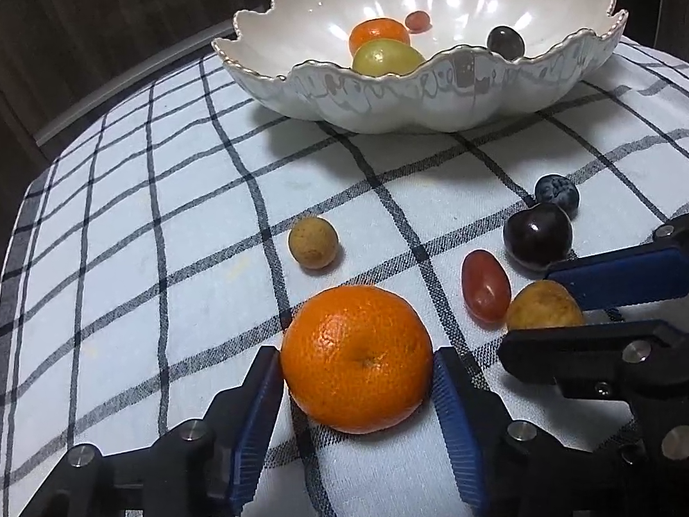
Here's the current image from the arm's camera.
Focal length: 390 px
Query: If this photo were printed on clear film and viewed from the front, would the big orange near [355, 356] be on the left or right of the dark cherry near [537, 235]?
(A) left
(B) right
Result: (A)
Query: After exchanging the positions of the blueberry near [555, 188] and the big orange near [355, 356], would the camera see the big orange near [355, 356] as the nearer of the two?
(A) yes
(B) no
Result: (B)
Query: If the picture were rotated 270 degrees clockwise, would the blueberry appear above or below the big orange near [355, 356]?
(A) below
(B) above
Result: (B)
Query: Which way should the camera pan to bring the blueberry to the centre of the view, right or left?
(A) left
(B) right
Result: (B)
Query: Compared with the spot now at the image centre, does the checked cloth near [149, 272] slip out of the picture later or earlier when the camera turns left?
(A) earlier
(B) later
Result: (B)
